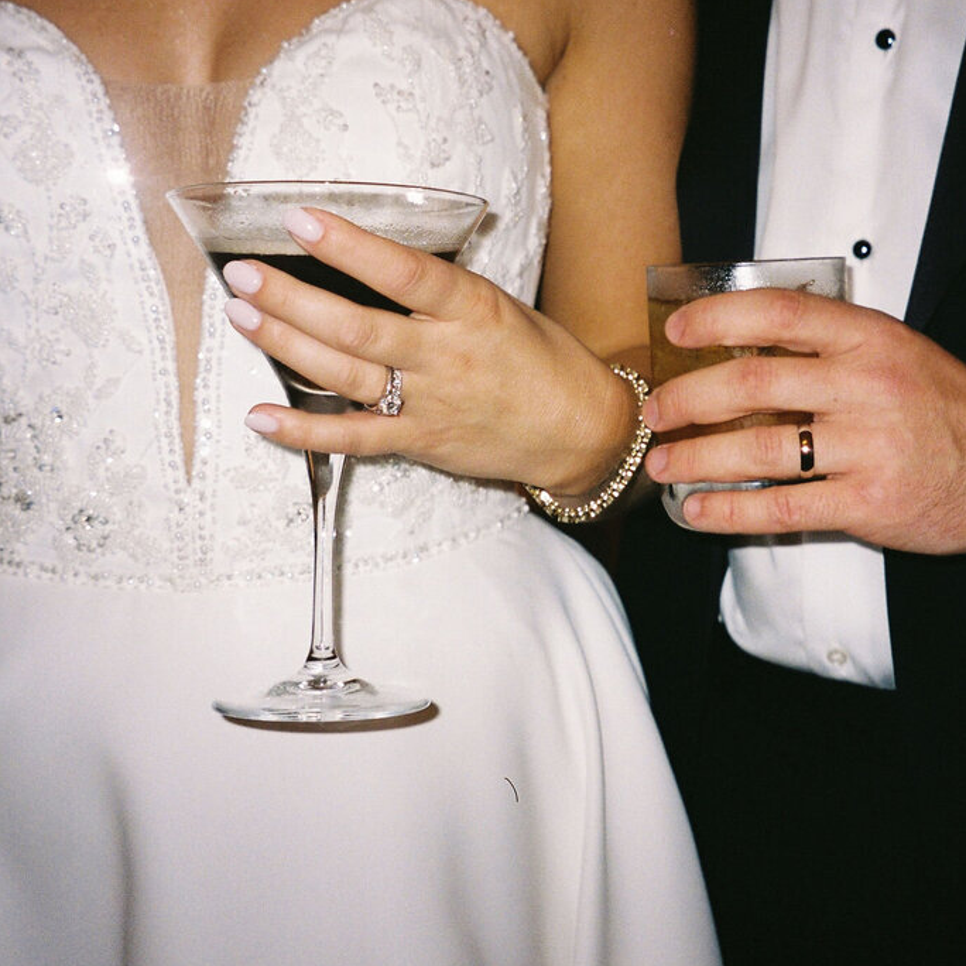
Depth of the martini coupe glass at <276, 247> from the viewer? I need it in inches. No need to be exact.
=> Roughly 15 inches from the viewpoint.
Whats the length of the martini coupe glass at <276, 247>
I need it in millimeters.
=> That's around 167 millimeters.
